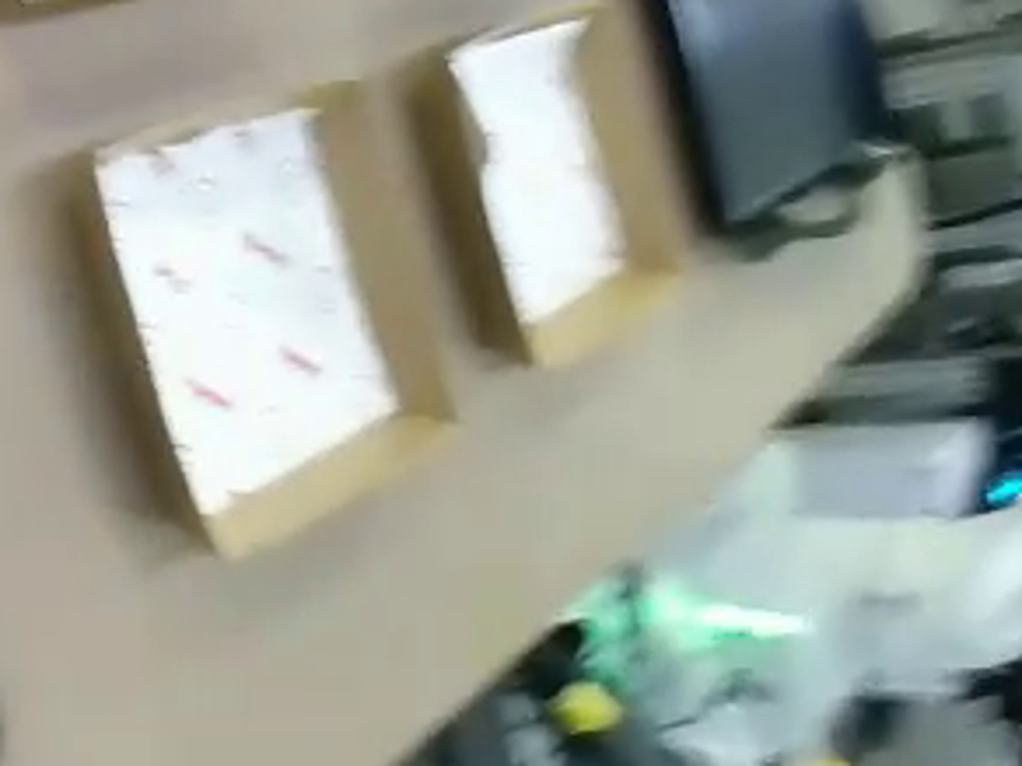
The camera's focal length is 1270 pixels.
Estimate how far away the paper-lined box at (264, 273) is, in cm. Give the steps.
Actual span ~ 14.9 cm
Opposite edges: (218, 120), (335, 509)
Span in pixels = sqrt((335 - 218)**2 + (509 - 120)**2) = 406 px
Depth = focal length * actual span / span in pixels = 1270 * 14.9 / 406 = 46.6 cm
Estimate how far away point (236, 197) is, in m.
0.455
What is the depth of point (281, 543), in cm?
47.4
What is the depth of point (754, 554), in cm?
94.5
